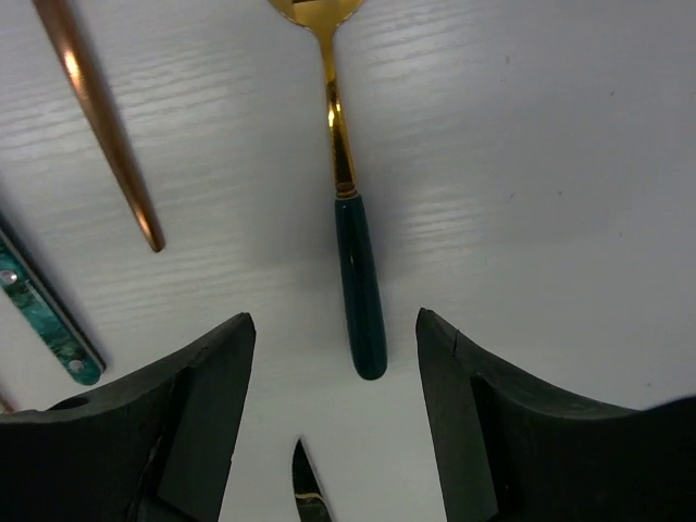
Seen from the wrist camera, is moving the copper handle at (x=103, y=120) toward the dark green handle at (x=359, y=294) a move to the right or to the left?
right
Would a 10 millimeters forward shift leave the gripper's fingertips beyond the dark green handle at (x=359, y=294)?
no
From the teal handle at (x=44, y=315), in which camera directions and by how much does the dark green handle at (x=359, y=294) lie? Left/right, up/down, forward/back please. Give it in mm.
right: 128 millimeters, up: 9 millimeters and forward: 2 millimeters
